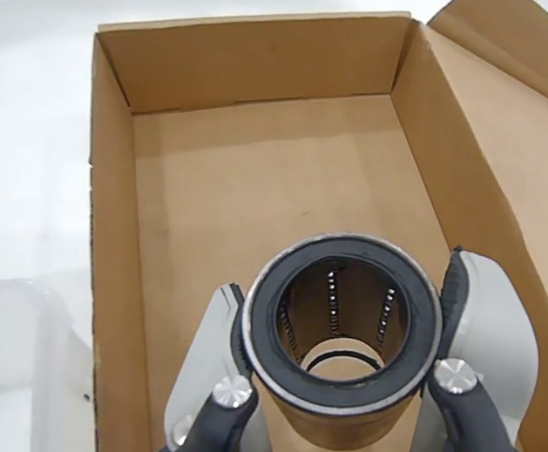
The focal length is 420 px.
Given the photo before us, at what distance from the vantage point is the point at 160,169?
1.043 feet

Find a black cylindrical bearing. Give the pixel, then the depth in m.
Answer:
[342,390], 0.092 m

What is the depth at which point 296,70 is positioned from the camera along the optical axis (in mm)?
332

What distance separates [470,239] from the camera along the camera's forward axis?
251 mm

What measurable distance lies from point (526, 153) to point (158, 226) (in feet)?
0.82

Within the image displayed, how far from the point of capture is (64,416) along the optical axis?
0.15m

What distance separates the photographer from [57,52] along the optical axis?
391 mm

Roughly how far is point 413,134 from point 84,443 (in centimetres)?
28.3

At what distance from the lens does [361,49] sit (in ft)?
1.06

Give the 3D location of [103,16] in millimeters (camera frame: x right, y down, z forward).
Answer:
(-146, -179, 414)

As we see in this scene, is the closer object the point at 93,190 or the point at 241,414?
the point at 241,414

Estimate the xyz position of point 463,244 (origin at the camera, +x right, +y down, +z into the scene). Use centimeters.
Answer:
(12.2, 1.1, 26.0)

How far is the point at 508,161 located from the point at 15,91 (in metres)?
0.37

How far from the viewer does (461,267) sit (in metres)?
0.10

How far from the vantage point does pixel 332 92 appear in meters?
0.35

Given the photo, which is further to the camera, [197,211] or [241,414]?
[197,211]

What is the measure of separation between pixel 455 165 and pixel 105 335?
224mm
